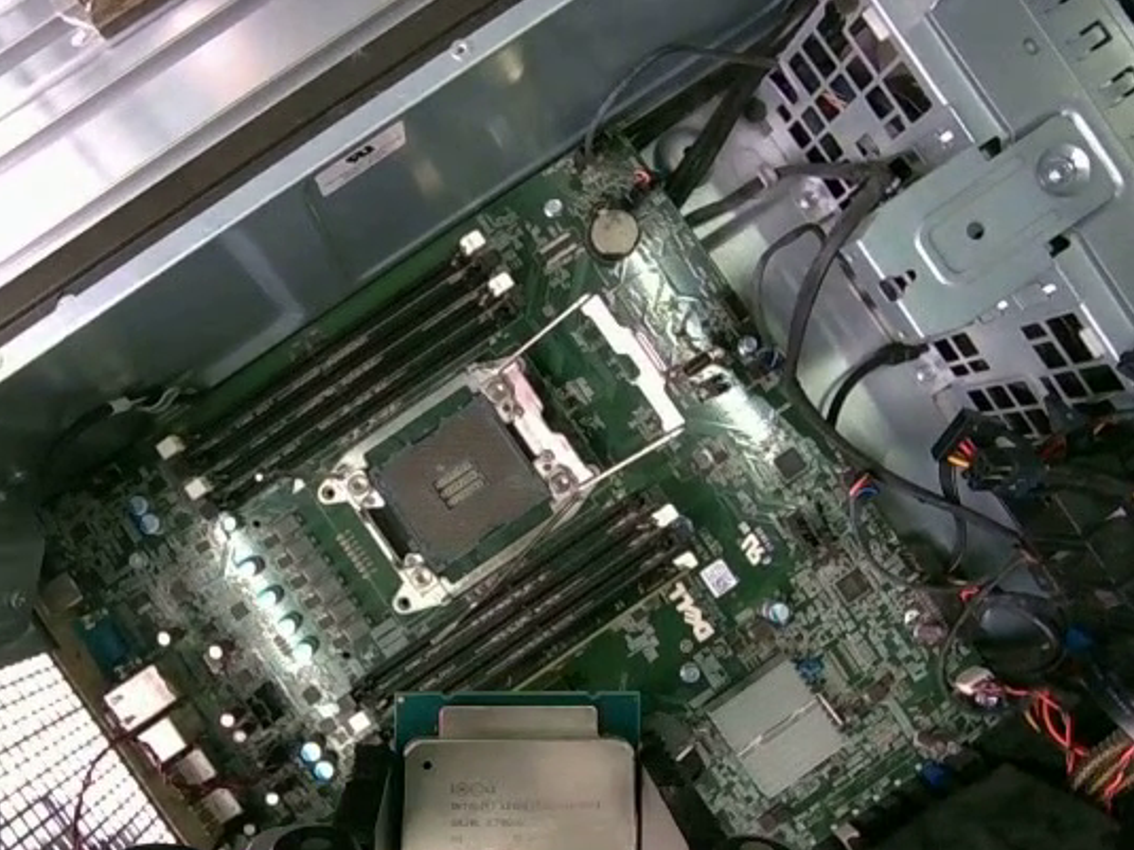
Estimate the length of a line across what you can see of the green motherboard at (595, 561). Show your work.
Actual span: about 28.1 cm
Edge pixels: (238, 799), (798, 428)
Span in the image = sqrt((798 - 238)^2 + (799 - 428)^2) = 672 px
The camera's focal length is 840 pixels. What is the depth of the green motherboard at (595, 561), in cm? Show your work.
Depth = focal length * actual span / span in the image = 840 * 28.1 / 672 = 35.1 cm
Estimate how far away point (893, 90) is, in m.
0.30
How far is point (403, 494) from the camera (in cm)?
34.9
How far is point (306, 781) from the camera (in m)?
0.35
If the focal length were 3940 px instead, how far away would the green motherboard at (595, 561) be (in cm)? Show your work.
Depth = focal length * actual span / span in the image = 3940 * 28.1 / 672 = 164.8 cm
